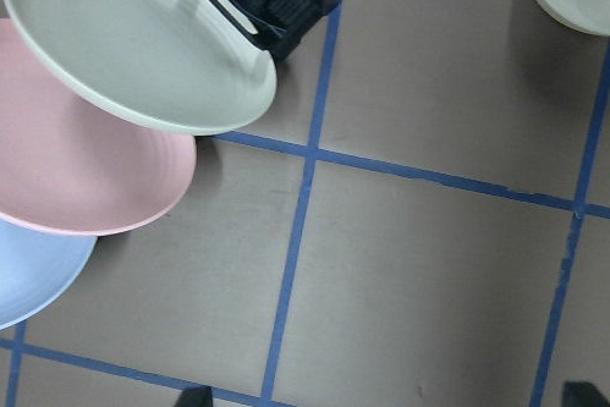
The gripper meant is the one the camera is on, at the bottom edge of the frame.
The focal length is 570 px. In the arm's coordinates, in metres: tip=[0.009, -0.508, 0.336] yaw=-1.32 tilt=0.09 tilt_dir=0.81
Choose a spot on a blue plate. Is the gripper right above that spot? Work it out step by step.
Blue plate: at (6, 270)
Where the gripper would land: (375, 243)
Error right in the picture ~ -0.314 m
Error up in the picture ~ -0.013 m
Picture right, in the arm's axes = (cos(yaw), sin(yaw)) = (cos(-1.32), sin(-1.32)) = (0.248, -0.969)
Picture up, in the arm's axes = (-sin(yaw), cos(yaw)) = (0.969, 0.248)
Move = error right * picture right + error up * picture up = -0.314 * (0.248, -0.969) + (-0.013) * (0.969, 0.248) = (-0.090, 0.301) m
Target = tip + move = (0.009, -0.508) + (-0.090, 0.301) = (-0.081, -0.207) m
Length of the move = sqrt((-0.090)**2 + 0.301**2) = 0.314 m
Lined up (within 0.02 m)? 0.314 >= 0.02, so no
